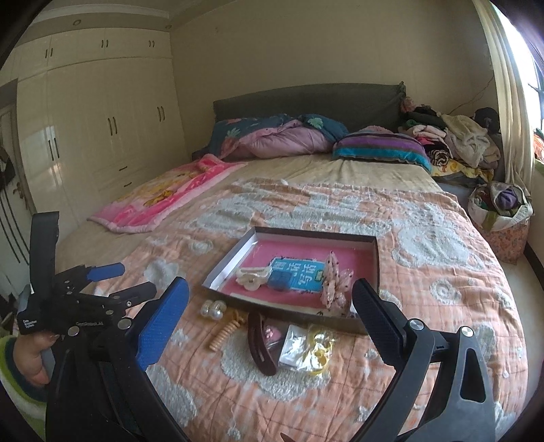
Q1. How far from the camera would you say the spot at (141, 263) is? Reply in plain English.
A1. The distance between the lens and the spot at (141, 263) is 49.4 centimetres.

Q2. Is the distance from the camera to the spot at (108, 274) greater than the distance to the spot at (129, 135)? Yes or no?
A2. no

Q3. What's the depth to the spot at (179, 211)? Reply in plain English.
A3. The spot at (179, 211) sits 79.0 centimetres from the camera.

Q4. I want to know how far the spot at (141, 259) is from the camera. Reply in plain English.
A4. Looking through the camera, the spot at (141, 259) is about 51.5 centimetres away.

Q5. Estimate the distance from the camera to the spot at (286, 152). Reply in plain English.
A5. Seen from the camera, the spot at (286, 152) lies at a depth of 137.9 centimetres.

Q6. Where along the depth axis is the spot at (239, 288), counting from the camera? Reply in plain English.
A6. The image puts the spot at (239, 288) at a depth of 39.1 centimetres.

